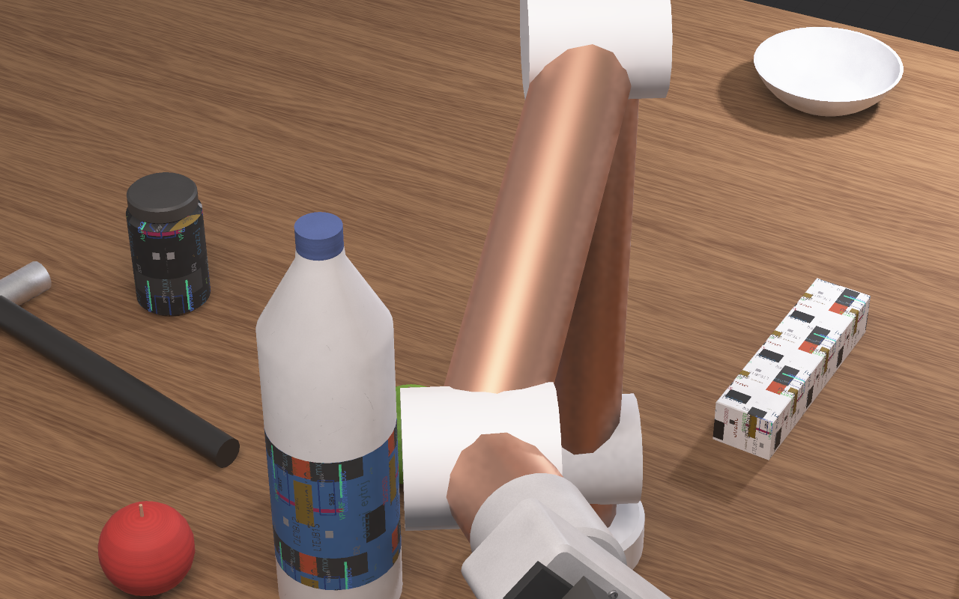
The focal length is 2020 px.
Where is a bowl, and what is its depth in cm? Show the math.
Pixel: (827, 70)
Endpoints: (757, 71), (902, 71)
Size in pixels = 902 - 757 = 145 px
True size ~ 13.8 cm
Depth = focal length * true size / size in pixels = 2020 * 13.8 / 145 = 192.2 cm
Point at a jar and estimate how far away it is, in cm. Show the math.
Pixel: (168, 244)
Endpoints: (159, 173), (177, 315)
Size in pixels = sqrt((177 - 159)**2 + (315 - 173)**2) = 143 px
True size ~ 11.9 cm
Depth = focal length * true size / size in pixels = 2020 * 11.9 / 143 = 168.1 cm
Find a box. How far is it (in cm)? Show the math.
Pixel: (790, 368)
Endpoints: (762, 345), (821, 389)
Size in pixels = sqrt((821 - 762)**2 + (389 - 345)**2) = 74 px
True size ~ 5.8 cm
Depth = focal length * true size / size in pixels = 2020 * 5.8 / 74 = 158.3 cm
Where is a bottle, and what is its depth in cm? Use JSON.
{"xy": [330, 424], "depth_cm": 128.4}
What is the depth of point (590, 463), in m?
1.372
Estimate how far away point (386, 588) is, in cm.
139.4
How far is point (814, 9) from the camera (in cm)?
370.5
